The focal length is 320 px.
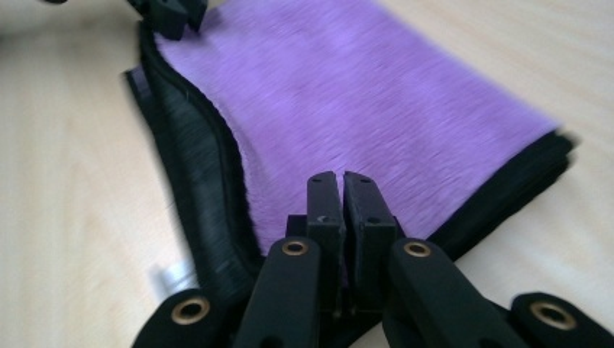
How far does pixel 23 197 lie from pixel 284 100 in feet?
0.508

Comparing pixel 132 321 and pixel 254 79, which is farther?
pixel 254 79

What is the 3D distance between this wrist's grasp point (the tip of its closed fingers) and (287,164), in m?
0.048

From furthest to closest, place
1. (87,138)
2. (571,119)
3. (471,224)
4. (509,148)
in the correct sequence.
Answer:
(87,138) > (571,119) > (509,148) > (471,224)

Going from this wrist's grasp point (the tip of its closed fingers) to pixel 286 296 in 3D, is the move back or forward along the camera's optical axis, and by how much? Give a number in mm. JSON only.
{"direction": "back", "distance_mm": 57}

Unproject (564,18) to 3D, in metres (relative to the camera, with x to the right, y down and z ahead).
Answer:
(0.158, -0.096, 0.192)

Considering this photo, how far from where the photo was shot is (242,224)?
12.5cm

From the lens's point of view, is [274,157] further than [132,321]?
Yes

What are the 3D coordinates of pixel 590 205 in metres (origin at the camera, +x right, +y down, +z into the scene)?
(0.118, 0.013, 0.131)

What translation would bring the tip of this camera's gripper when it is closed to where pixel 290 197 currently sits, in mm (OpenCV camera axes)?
(-16, 4, 26)

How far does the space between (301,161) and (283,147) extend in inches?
0.61

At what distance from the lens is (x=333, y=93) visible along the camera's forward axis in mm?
178

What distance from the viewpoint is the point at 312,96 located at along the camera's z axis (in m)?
0.179

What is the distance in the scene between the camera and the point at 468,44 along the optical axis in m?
0.192

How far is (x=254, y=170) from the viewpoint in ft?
0.507

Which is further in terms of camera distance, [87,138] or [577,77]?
[87,138]

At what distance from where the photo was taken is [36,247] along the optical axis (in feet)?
0.510

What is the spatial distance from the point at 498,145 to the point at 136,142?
189mm

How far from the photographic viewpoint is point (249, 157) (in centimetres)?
16.1

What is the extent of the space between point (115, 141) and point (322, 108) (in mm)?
126

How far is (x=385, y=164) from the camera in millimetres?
141

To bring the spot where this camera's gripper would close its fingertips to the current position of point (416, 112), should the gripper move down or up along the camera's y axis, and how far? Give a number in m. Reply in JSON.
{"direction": "up", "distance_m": 0.038}

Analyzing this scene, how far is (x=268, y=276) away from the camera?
0.061m

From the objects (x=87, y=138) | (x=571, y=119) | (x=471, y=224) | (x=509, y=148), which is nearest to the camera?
(x=471, y=224)

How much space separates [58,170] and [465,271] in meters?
0.217

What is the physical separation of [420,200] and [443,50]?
112mm

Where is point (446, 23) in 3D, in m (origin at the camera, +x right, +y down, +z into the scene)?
(0.092, -0.098, 0.204)
